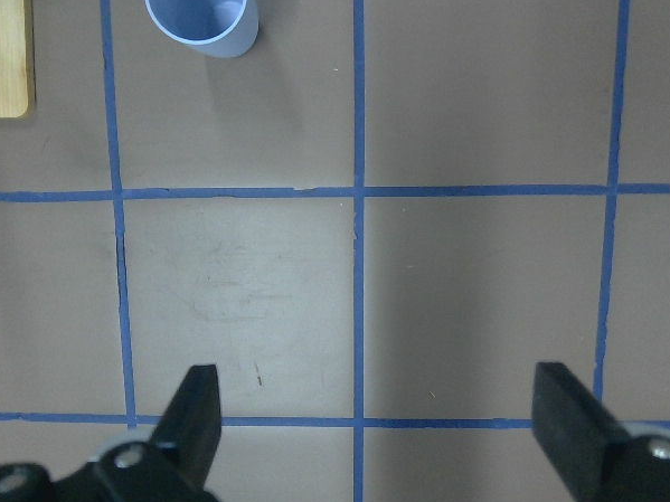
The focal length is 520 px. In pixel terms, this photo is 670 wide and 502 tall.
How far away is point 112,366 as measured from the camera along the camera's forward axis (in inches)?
21.37

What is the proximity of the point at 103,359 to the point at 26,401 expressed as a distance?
0.100m

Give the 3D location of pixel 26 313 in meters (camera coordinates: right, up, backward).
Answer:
(-0.317, -0.064, -0.538)

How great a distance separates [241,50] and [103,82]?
14.2cm

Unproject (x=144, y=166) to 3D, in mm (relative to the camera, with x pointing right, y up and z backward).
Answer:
(-185, 83, -509)

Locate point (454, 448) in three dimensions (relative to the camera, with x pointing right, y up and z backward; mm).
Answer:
(123, -204, -539)

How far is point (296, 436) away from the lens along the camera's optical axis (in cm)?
54.5

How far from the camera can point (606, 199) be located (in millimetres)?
492

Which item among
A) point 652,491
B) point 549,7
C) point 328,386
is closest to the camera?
point 652,491

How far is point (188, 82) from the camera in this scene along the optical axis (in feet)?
1.623

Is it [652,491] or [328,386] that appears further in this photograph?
[328,386]

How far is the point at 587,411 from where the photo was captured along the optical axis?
114 mm

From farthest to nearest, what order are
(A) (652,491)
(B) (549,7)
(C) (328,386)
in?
(C) (328,386), (B) (549,7), (A) (652,491)

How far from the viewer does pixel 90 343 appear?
0.540m

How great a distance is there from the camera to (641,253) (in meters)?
0.499

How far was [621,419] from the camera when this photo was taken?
1.725 feet

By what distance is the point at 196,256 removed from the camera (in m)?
0.520

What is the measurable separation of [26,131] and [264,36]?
0.251 meters

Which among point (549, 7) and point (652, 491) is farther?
point (549, 7)

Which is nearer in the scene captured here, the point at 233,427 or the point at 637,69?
the point at 637,69

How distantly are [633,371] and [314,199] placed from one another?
35.8 centimetres

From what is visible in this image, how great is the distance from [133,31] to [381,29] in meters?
0.233

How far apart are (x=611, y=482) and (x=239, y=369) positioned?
47.8 cm
